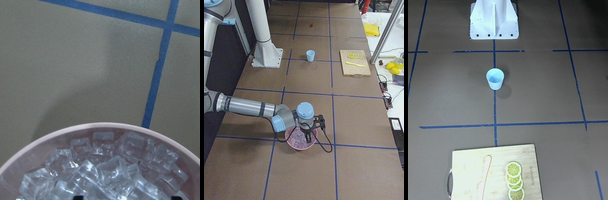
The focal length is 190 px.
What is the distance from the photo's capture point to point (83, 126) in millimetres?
137

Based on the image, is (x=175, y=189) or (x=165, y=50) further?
(x=165, y=50)

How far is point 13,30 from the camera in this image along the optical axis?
24.4cm

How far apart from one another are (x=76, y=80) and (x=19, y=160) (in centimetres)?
11.7

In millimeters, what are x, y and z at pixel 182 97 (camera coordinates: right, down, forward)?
(101, -3, 230)

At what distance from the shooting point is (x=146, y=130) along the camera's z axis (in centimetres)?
13.5

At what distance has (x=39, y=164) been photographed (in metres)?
0.187

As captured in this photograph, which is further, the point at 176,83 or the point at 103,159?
the point at 176,83

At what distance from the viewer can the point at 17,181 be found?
17.4 cm

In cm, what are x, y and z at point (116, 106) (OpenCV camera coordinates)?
(2.1, 0.8, 23.4)

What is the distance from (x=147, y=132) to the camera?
13.5 cm

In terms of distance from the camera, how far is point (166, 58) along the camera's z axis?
0.760 ft

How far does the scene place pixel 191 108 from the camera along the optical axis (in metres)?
0.229

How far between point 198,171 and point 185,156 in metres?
0.018

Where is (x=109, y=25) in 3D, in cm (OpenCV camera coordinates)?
(1.2, -9.1, 23.7)

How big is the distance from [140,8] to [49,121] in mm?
178

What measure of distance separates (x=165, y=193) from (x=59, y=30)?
0.215 m

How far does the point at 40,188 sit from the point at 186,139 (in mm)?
170

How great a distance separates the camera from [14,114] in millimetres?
241

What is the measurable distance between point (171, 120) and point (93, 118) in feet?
0.312

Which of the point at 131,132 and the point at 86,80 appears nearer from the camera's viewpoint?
the point at 131,132
